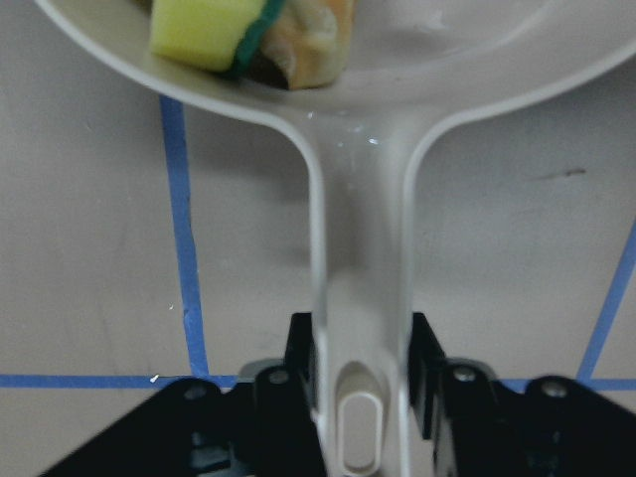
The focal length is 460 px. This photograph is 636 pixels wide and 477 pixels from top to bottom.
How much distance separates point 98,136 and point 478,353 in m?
0.232

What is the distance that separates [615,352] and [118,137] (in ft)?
0.980

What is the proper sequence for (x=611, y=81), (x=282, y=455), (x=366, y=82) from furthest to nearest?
(x=611, y=81) → (x=366, y=82) → (x=282, y=455)

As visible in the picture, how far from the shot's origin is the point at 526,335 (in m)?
0.264

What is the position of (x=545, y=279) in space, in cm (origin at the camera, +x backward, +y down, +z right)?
(-25.1, 2.3, 12.2)

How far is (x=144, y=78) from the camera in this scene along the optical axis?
13.2 cm

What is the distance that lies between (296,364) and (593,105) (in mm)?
192

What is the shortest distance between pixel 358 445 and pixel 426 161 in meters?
0.134

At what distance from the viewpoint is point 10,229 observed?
23.0 cm

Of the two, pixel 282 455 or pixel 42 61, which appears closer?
pixel 282 455

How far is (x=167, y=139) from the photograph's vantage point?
21.6 centimetres

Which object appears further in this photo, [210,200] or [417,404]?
[210,200]

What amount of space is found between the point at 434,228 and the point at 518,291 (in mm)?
63

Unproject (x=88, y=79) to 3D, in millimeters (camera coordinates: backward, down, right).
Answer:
(-204, -70, -104)

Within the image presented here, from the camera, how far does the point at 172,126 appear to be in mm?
214

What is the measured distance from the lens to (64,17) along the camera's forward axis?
0.427 feet

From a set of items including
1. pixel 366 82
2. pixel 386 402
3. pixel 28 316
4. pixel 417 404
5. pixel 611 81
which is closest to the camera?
pixel 417 404

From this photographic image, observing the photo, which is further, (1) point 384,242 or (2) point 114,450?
(1) point 384,242

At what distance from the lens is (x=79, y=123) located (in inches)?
8.33

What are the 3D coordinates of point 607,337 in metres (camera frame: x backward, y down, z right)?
(-0.268, 0.058, 0.167)

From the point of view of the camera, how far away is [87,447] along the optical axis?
85 mm

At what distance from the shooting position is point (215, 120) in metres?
0.214

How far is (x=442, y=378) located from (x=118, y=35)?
13.7cm
